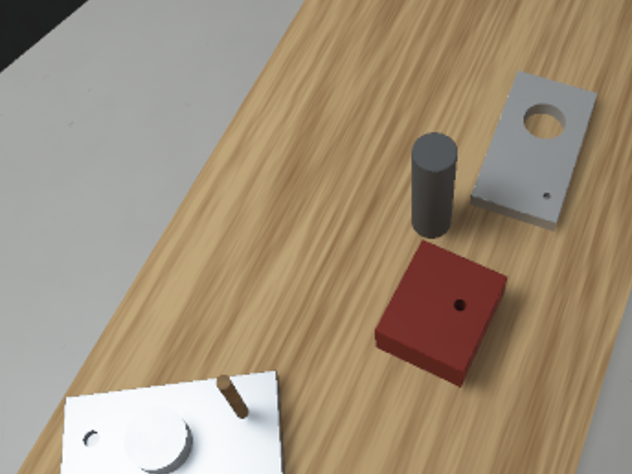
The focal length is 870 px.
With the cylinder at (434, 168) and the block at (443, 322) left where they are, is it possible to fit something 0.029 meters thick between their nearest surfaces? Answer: Nope.
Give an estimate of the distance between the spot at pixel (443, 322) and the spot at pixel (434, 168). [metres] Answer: 0.085 meters.
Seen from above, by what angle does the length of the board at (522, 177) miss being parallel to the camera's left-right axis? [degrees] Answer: 67 degrees.
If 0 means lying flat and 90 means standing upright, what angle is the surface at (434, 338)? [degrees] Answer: 0 degrees.
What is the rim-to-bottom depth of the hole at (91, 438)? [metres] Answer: 0.007 meters.
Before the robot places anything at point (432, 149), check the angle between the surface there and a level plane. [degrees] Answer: 0 degrees.
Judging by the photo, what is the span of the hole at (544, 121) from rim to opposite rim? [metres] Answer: 0.027 meters.
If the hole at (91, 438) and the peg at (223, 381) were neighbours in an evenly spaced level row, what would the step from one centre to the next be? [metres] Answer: 0.079 meters.
